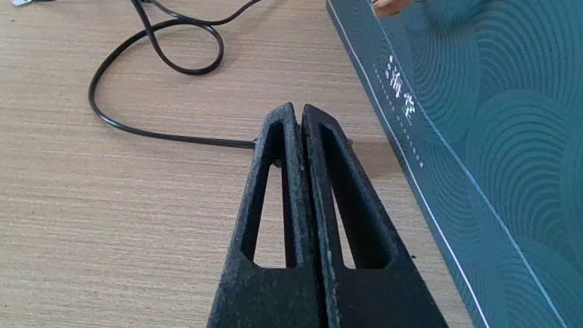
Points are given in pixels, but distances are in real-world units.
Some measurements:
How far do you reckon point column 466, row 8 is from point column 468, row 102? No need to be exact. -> 0.04m
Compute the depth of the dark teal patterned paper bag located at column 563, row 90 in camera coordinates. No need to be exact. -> 0.15m
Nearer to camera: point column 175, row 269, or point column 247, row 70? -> point column 175, row 269
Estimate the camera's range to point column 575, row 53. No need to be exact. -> 0.14m
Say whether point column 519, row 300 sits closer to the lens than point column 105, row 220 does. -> yes
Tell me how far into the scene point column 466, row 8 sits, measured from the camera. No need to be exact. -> 0.19m
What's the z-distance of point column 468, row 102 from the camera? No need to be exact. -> 0.20m
